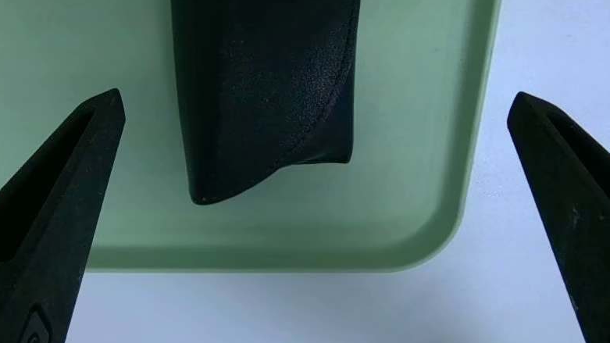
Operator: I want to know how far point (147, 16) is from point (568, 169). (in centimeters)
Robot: About 16.7 cm, straight-line.
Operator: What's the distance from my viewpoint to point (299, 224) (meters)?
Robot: Maybe 0.254 m.
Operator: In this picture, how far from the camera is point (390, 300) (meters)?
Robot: Estimated at 0.282 m.
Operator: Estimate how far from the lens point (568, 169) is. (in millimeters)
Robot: About 97 mm from the camera.
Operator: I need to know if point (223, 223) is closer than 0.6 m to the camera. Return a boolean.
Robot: true
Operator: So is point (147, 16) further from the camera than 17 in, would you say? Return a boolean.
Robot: false
